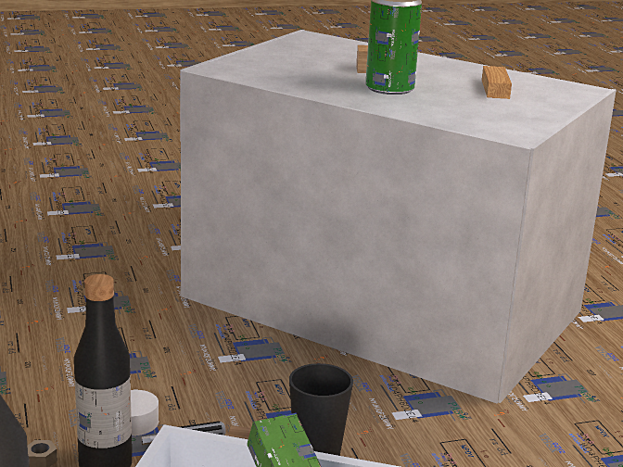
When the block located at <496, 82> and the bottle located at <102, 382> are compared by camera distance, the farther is the block.
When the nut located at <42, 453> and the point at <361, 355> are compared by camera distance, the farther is the point at <361, 355>.
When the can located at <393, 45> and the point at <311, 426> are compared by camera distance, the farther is the can located at <393, 45>.
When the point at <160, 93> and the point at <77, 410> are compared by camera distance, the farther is the point at <160, 93>.
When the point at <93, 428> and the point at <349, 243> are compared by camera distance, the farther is the point at <349, 243>.
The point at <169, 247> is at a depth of 181 cm.
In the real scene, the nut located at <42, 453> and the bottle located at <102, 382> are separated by 13 cm, point to point.
